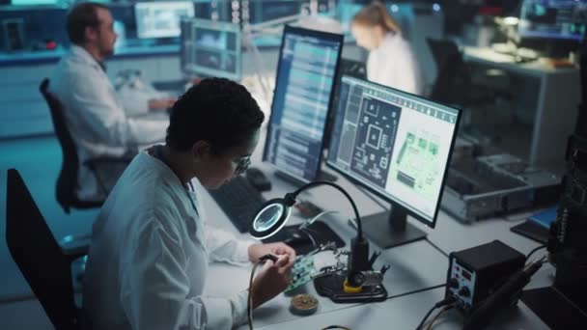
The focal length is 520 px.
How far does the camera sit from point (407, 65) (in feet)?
11.0

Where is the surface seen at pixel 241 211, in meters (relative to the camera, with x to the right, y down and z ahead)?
(-0.17, 0.15, 1.66)

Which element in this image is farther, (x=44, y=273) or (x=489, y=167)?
(x=489, y=167)

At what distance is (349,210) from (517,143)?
3569mm

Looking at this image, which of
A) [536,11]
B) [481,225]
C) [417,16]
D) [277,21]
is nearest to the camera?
[481,225]

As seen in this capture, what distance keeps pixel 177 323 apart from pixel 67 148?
160 centimetres

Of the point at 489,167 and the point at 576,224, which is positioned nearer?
the point at 576,224

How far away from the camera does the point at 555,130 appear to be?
404 cm

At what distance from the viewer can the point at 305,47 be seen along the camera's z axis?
1771mm

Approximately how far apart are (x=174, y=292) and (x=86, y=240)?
69.1 inches

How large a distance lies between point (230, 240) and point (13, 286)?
152 cm

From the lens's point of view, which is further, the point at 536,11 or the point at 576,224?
the point at 536,11

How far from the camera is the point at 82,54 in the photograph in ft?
8.42

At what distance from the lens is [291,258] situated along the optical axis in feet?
4.20

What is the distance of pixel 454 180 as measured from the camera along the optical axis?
5.68 ft

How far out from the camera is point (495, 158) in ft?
5.99

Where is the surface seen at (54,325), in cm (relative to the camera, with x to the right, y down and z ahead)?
(-53, 36, 114)

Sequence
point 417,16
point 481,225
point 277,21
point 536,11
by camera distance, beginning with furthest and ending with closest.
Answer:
point 417,16 → point 536,11 → point 277,21 → point 481,225

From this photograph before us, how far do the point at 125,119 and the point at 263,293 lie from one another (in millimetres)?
1718

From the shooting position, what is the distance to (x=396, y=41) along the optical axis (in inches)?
133

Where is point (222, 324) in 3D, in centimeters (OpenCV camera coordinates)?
(-15, 34, 109)

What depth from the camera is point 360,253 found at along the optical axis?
125cm

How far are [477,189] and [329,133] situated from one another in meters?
0.54
